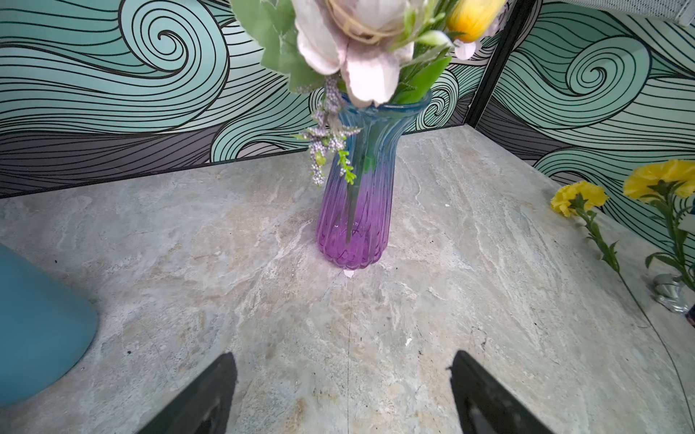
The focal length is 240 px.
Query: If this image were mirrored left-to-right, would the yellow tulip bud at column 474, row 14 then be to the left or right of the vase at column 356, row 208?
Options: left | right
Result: left
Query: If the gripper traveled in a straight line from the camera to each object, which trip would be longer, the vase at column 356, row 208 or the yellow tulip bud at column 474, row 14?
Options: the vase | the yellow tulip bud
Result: the vase
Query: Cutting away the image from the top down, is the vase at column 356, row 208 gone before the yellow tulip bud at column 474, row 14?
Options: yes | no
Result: no
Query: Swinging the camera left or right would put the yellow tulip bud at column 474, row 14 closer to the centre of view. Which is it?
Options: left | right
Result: right
